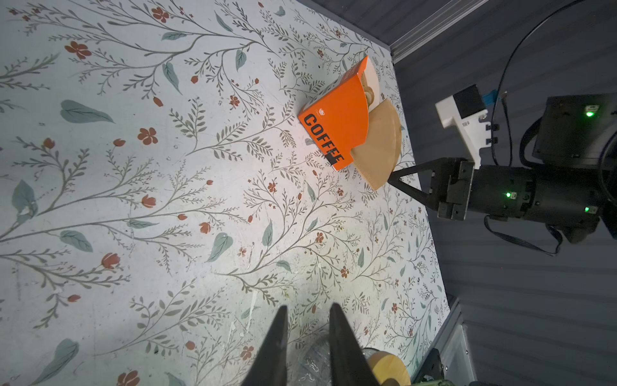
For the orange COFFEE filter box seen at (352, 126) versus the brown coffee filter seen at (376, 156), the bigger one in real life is the orange COFFEE filter box.
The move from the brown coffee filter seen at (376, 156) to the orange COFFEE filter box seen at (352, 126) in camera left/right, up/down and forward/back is 3.9 centimetres to the left, 3.7 centimetres up and 1.7 centimetres back.
